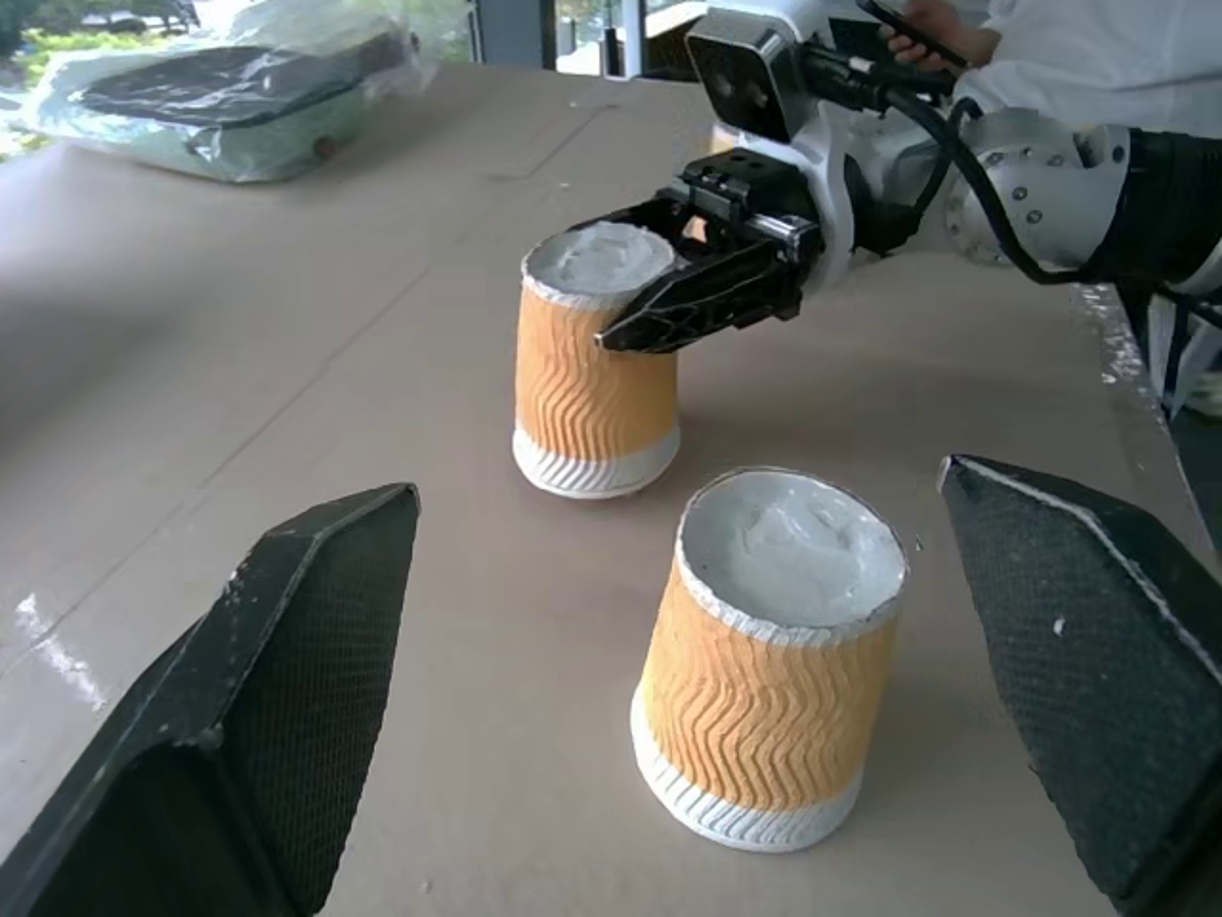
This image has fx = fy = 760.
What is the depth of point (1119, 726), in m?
0.067
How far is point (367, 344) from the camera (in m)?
0.391
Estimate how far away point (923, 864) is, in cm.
19.7
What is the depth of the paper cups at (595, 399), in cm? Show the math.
Real size ≈ 10.4 cm
Endpoints: (595, 224), (595, 499)
Size in the image = 499 - 224 = 275 px
Distance from the camera = focal length * real size / size in the image = 760 * 10.4 / 275 = 28.7 cm
